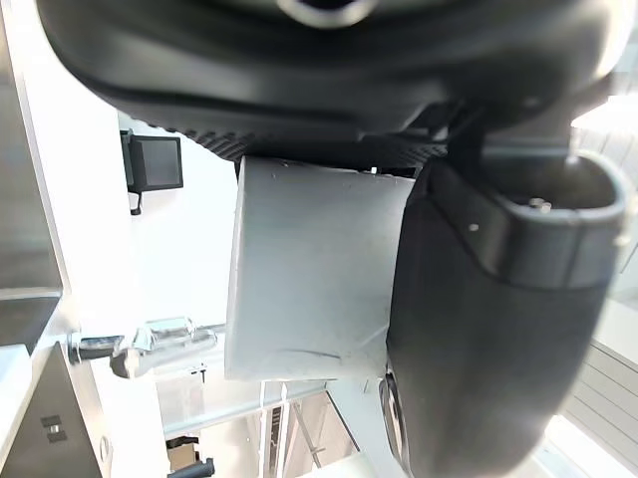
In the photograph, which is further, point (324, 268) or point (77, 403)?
point (77, 403)

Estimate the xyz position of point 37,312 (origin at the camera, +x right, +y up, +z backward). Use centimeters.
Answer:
(-31.3, -6.2, -30.7)

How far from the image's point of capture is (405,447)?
7.0 centimetres

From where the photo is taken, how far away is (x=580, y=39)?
3.8 cm

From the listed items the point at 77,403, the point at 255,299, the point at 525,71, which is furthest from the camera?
the point at 77,403

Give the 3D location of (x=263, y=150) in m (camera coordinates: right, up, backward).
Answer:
(-0.017, 0.025, -0.073)

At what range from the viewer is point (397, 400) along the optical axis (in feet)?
0.24

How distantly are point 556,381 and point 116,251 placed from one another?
78.4 cm

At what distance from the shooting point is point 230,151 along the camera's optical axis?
7.4cm

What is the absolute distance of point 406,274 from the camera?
0.223ft

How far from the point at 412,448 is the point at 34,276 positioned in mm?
424

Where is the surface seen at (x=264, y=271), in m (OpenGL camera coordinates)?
(-0.018, -0.005, -0.077)

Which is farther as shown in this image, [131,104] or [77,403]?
[77,403]

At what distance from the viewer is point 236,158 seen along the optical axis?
0.261ft

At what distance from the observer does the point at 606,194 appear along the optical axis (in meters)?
0.04

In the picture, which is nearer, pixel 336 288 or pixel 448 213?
pixel 448 213

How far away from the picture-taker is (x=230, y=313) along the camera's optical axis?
0.263ft

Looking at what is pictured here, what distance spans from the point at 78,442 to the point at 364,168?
52.1 centimetres

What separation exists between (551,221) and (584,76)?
2.2 centimetres

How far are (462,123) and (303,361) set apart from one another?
0.07 m

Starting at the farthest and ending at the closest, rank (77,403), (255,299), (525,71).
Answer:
(77,403) → (255,299) → (525,71)

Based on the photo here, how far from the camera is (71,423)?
36.1 cm

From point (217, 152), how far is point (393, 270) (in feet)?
0.18
